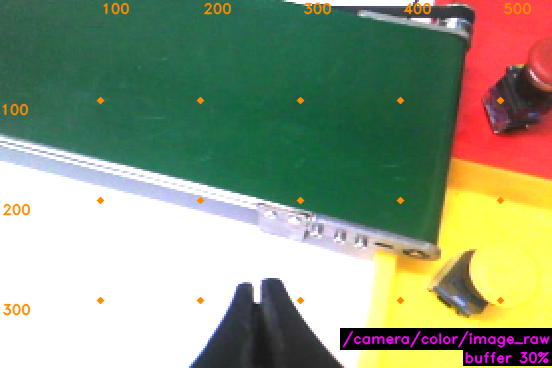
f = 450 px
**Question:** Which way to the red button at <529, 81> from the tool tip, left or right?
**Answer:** right

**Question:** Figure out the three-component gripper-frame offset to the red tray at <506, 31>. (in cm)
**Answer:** right 21.3 / up 6.4 / forward 32.4

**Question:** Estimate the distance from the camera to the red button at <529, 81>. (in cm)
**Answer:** 31.2

